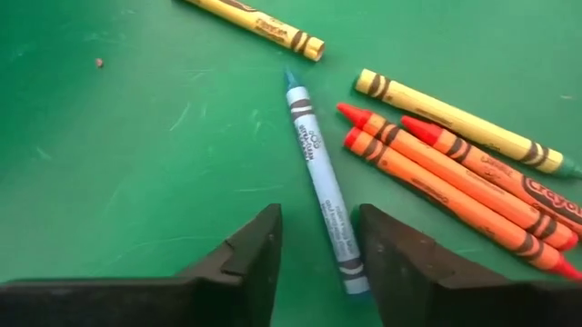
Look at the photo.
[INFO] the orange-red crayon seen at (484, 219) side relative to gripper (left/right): Right
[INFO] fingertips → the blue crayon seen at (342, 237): 11 mm
